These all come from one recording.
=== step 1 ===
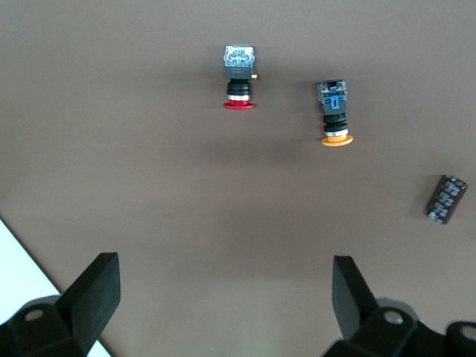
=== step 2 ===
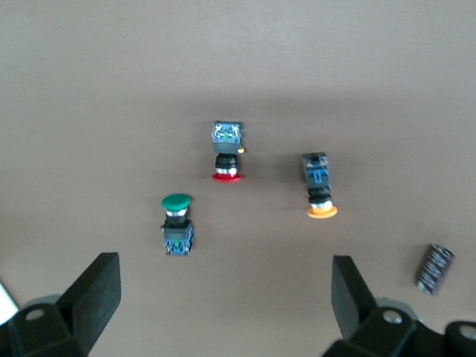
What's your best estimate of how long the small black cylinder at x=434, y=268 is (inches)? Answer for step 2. Approx. 2.6 inches
